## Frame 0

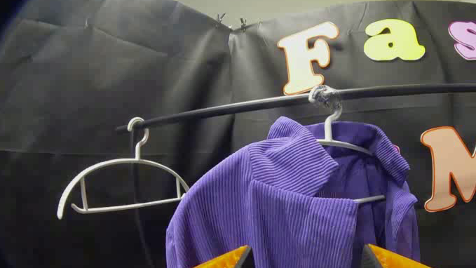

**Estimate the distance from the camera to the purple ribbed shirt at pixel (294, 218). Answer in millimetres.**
188mm.

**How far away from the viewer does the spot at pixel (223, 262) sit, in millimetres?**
115mm.

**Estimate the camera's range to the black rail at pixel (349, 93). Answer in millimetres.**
287mm.

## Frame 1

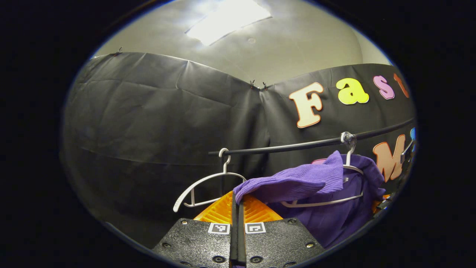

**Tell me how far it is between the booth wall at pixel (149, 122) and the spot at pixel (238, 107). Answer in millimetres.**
561mm.

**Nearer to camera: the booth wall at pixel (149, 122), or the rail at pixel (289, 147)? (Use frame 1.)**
The rail.

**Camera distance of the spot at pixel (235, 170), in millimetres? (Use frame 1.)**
618mm.

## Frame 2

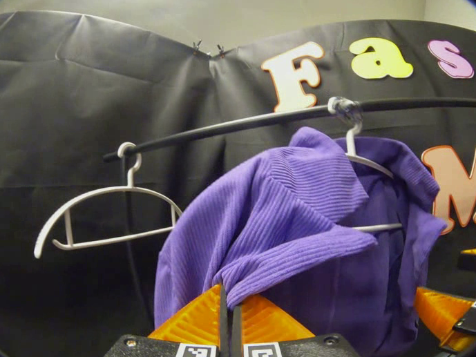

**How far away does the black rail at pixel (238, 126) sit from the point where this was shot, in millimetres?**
298mm.

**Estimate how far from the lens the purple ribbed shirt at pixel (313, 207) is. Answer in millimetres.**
167mm.

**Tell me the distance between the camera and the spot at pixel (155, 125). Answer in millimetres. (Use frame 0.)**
415mm.

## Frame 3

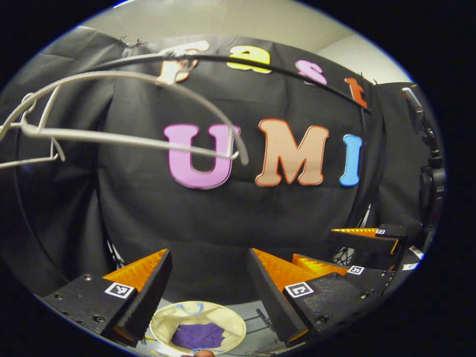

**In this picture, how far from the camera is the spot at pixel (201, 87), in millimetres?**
526mm.

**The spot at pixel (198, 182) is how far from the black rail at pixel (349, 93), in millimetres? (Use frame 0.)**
241mm.

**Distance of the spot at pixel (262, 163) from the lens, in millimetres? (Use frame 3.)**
575mm.

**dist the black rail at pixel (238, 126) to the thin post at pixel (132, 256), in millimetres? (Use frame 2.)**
313mm.

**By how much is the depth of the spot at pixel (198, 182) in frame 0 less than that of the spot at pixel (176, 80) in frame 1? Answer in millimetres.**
285mm.

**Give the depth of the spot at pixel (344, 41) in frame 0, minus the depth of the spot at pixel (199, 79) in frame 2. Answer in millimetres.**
-172mm.

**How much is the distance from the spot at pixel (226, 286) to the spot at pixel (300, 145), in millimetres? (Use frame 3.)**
782mm.

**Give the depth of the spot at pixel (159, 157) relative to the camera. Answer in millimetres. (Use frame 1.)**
369mm.

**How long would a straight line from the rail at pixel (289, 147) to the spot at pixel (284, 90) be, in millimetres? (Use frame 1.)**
843mm.

